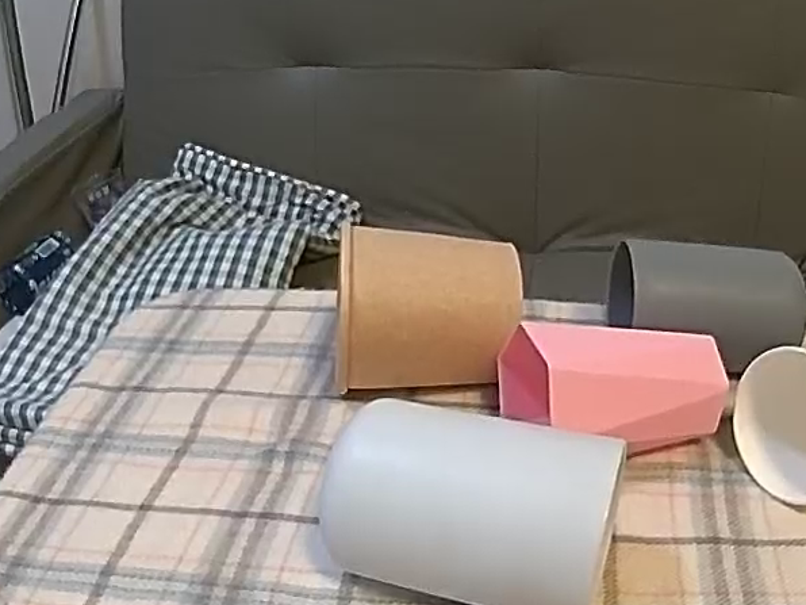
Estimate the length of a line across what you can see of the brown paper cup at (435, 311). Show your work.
Physical size ≈ 8.7 cm
Edge pixels: (338, 308), (519, 314)
Size in the image = √((519 − 338)² + (314 − 308)²) = 181 px
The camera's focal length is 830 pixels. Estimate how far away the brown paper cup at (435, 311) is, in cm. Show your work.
Distance = focal length × physical size / size in the image = 830 × 8.7 / 181 = 39.9 cm
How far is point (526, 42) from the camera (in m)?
0.970
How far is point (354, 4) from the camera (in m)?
0.987
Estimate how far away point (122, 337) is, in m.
0.487
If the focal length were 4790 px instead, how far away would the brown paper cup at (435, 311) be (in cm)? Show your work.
Distance = focal length × physical size / size in the image = 4790 × 8.7 / 181 = 230.2 cm
